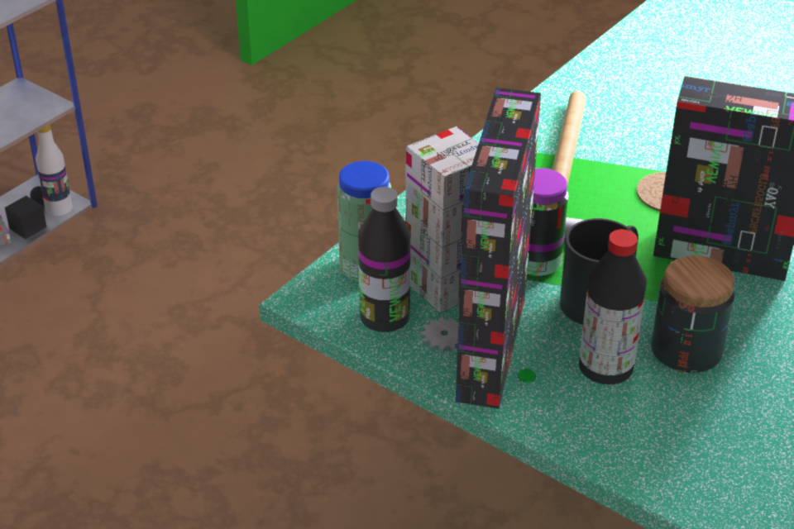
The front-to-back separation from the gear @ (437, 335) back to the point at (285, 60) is 2.03 m.
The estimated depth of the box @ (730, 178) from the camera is 1.66 m.
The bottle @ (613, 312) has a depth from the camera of 1.52 m.
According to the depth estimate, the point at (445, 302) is 1.67 m from the camera.
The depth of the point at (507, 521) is 2.47 m.
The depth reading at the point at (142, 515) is 2.47 m.
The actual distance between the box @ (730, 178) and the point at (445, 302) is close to 0.37 m.
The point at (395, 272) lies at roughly 1.60 m from the camera.
